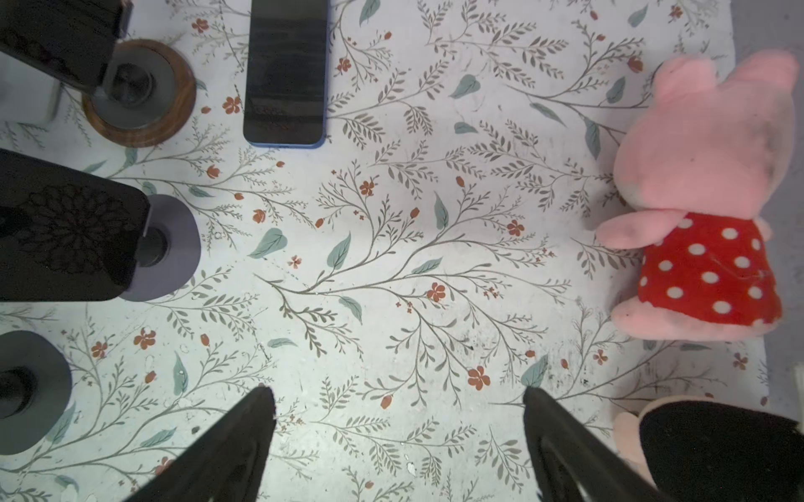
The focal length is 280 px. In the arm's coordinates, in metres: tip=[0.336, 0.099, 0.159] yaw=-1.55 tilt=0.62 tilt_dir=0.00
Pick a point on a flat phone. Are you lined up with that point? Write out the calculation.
Flat phone: at (286, 70)
Where the gripper would land if it went straight down: (393, 334)
Error right in the picture ≈ -0.097 m
Error up in the picture ≈ 0.218 m
Picture right, in the arm's axes = (cos(yaw), sin(yaw)) = (cos(-1.55), sin(-1.55)) = (0.021, -1.000)
Picture up, in the arm's axes = (-sin(yaw), cos(yaw)) = (1.000, 0.021)
Move = error right * picture right + error up * picture up = -0.097 * (0.021, -1.000) + 0.218 * (1.000, 0.021) = (0.216, 0.102) m
Target = tip + move = (0.336, 0.099) + (0.216, 0.102) = (0.552, 0.201) m
Distance to move = sqrt(0.216^2 + 0.102^2) = 0.239 m
Lined up (within 0.02 m)? 0.239 >= 0.02, so no
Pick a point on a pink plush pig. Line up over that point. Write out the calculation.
Pink plush pig: at (696, 195)
Where the gripper would land if it went straight down: (393, 334)
Error right in the picture ≈ 0.211 m
Error up in the picture ≈ 0.096 m
Picture right, in the arm's axes = (cos(yaw), sin(yaw)) = (cos(-1.55), sin(-1.55)) = (0.021, -1.000)
Picture up, in the arm's axes = (-sin(yaw), cos(yaw)) = (1.000, 0.021)
Move = error right * picture right + error up * picture up = 0.211 * (0.021, -1.000) + 0.096 * (1.000, 0.021) = (0.100, -0.209) m
Target = tip + move = (0.336, 0.099) + (0.100, -0.209) = (0.436, -0.110) m
Distance to move = sqrt(0.100^2 + (-0.209)^2) = 0.232 m
Already lined up (within 0.02 m)? 0.232 >= 0.02, so no
